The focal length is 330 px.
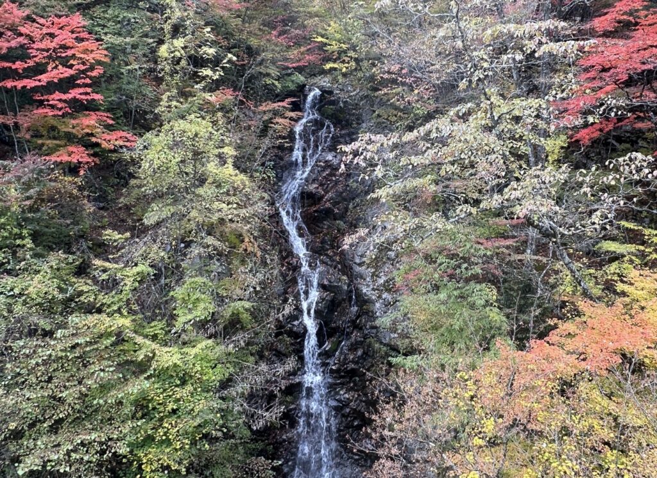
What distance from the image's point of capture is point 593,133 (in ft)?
29.1

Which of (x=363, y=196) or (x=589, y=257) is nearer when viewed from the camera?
(x=589, y=257)

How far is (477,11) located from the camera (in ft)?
35.0

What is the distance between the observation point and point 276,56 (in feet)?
51.7

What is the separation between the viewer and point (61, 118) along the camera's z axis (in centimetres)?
939

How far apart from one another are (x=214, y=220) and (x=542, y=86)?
992 cm

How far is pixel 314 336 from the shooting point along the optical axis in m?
11.5

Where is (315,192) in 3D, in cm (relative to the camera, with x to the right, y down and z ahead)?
(-60, -211, 1491)

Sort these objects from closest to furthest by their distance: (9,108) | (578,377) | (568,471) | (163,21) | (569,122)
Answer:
(568,471)
(578,377)
(569,122)
(9,108)
(163,21)

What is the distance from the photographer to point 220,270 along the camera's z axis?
9258 mm

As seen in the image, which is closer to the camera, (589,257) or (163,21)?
(589,257)

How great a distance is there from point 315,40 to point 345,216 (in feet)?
36.0

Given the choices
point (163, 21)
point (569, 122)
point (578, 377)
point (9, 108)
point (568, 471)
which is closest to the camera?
point (568, 471)

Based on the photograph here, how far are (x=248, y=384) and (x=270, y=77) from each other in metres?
14.1

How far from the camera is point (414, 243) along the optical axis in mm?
7227

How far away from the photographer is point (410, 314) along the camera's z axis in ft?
27.7

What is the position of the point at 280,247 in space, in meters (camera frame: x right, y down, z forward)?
(-1.88, 0.31, 12.92)

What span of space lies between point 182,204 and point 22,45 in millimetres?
7266

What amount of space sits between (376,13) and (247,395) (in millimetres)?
19605

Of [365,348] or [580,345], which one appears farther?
[365,348]

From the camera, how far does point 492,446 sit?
5.61 metres

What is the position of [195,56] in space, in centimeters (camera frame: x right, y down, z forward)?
(-573, -785, 1415)

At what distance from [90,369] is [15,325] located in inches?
64.4
